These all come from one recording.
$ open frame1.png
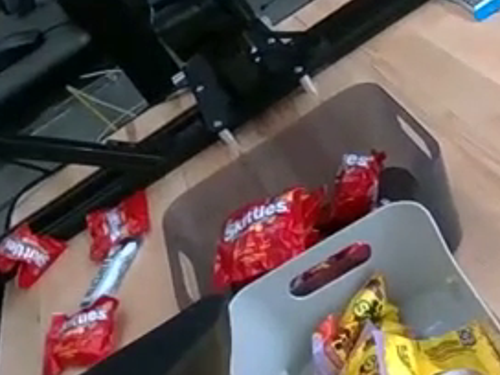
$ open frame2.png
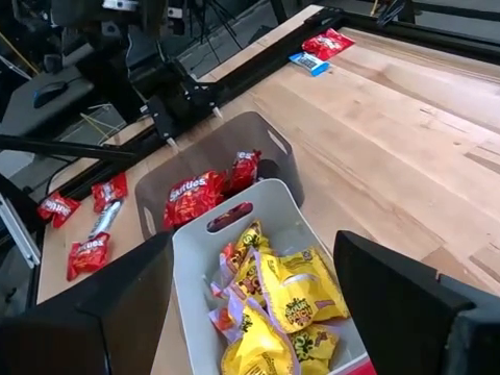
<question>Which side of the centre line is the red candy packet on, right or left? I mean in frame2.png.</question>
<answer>left</answer>
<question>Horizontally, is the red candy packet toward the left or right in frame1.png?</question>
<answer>left</answer>
